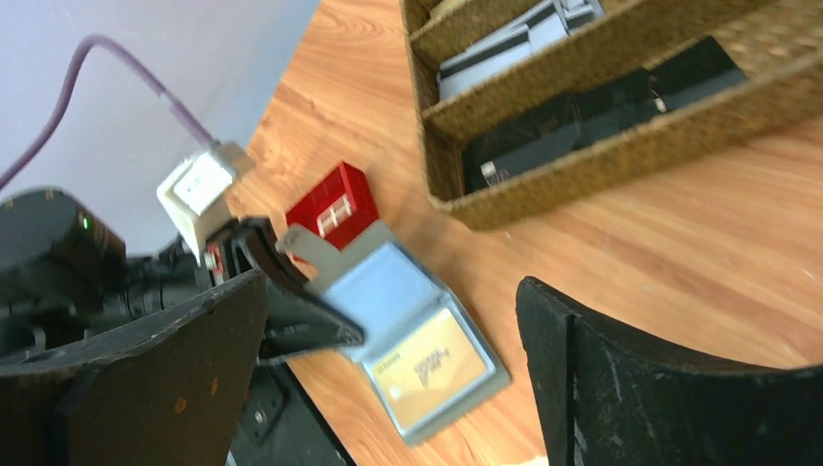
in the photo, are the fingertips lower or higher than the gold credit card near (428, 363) higher
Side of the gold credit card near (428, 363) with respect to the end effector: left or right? right
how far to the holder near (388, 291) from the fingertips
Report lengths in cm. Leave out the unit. 16.3
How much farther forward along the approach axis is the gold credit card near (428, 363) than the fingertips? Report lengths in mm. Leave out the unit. 43
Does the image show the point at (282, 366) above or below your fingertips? below
